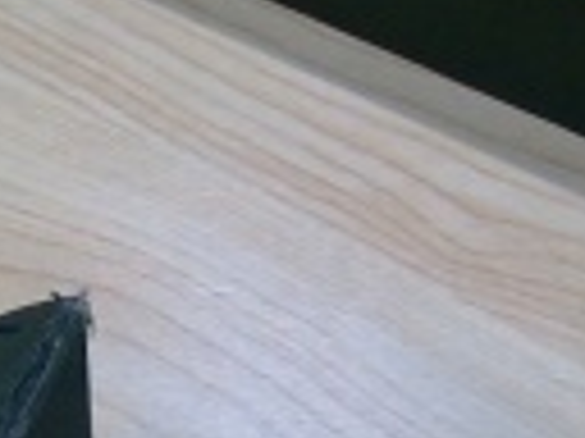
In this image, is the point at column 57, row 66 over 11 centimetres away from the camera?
Yes
